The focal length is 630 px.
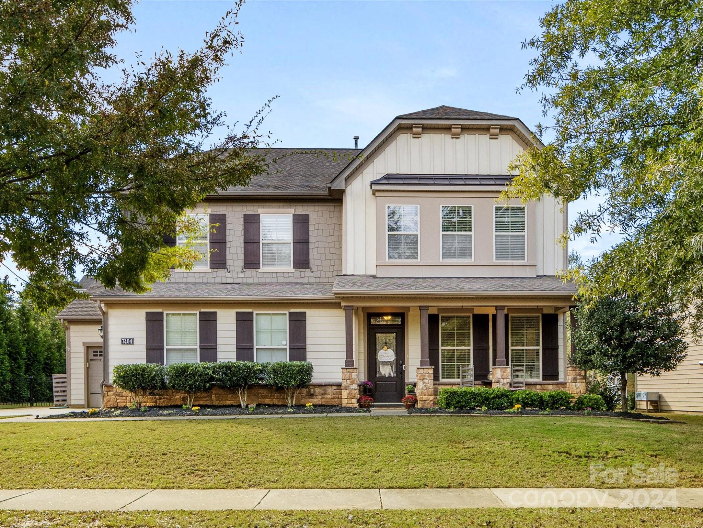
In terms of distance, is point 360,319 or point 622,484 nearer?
point 622,484

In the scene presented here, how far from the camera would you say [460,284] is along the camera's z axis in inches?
635

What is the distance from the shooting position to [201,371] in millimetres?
15984

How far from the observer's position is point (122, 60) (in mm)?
7688

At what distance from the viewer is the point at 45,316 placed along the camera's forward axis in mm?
9617

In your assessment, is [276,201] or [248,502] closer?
[248,502]

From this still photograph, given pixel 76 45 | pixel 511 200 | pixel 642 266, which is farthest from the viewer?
pixel 511 200

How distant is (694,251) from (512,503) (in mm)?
3592

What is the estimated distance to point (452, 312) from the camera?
1728cm

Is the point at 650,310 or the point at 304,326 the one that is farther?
the point at 304,326

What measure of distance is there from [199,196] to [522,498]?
5.52 metres

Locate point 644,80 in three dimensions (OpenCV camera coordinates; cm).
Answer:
(439, -275, 948)

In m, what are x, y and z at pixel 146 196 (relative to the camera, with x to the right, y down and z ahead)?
(-2.37, -0.78, 7.30)

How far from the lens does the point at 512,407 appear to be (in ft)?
49.5

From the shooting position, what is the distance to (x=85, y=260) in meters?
8.32

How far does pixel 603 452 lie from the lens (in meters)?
9.96

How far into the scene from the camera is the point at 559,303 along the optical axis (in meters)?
16.2

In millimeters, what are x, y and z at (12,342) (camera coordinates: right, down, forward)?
(-13447, 3128, 25141)

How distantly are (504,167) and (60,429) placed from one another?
41.2 feet

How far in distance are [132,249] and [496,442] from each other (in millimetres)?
6555

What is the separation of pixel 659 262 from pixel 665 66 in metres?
3.10

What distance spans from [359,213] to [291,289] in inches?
109

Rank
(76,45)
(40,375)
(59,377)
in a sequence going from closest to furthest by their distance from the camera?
(76,45), (59,377), (40,375)
